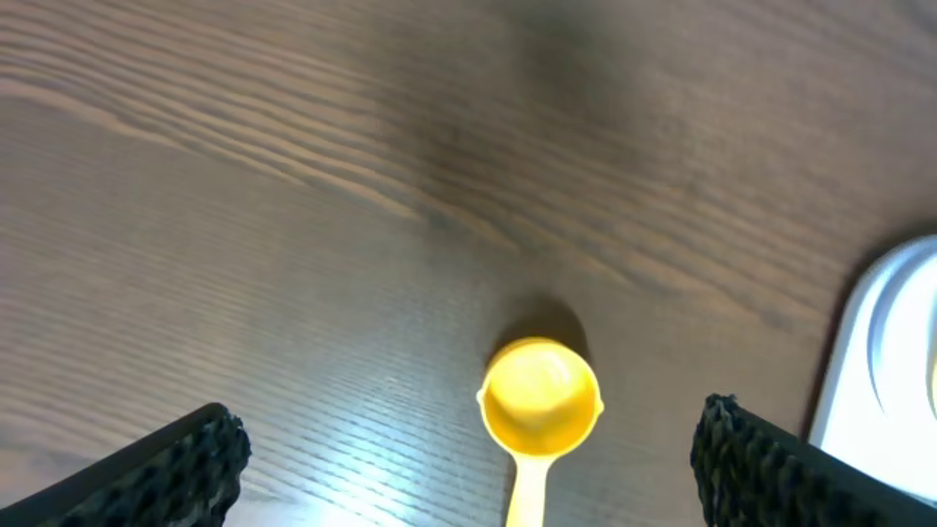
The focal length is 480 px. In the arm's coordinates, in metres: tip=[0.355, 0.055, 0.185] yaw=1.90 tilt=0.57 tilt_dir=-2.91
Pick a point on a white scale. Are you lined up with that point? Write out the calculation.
White scale: pixel (873, 431)
Going straight down, the gripper lands at: (451, 355)
Gap right in the image ≈ 0.244 m
Gap up in the image ≈ -0.042 m
Image right, in the arm's axes = (cos(yaw), sin(yaw)) = (cos(1.90), sin(1.90)) = (-0.323, 0.946)
Image up, in the arm's axes = (-sin(yaw), cos(yaw)) = (-0.946, -0.323)
Move = gap right * image right + gap up * image up = 0.244 * (-0.323, 0.946) + (-0.042) * (-0.946, -0.323) = (-0.039, 0.244) m
Goal = tip + move = (0.355, 0.055) + (-0.039, 0.244) = (0.316, 0.299) m
Length of the move = sqrt((-0.039)^2 + 0.244^2) = 0.247 m
Lined up (within 0.02 m)? 0.247 >= 0.02, so no
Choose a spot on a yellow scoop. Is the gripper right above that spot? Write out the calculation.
Yellow scoop: pixel (538, 395)
Going straight down, the gripper lands at: (451, 355)
Gap right in the image ≈ 0.052 m
Gap up in the image ≈ -0.024 m
Image right, in the arm's axes = (cos(yaw), sin(yaw)) = (cos(1.90), sin(1.90)) = (-0.323, 0.946)
Image up, in the arm's axes = (-sin(yaw), cos(yaw)) = (-0.946, -0.323)
Move = gap right * image right + gap up * image up = 0.052 * (-0.323, 0.946) + (-0.024) * (-0.946, -0.323) = (0.006, 0.057) m
Goal = tip + move = (0.355, 0.055) + (0.006, 0.057) = (0.361, 0.112) m
Length of the move = sqrt(0.006^2 + 0.057^2) = 0.057 m
Lined up (within 0.02 m)? 0.057 >= 0.02, so no
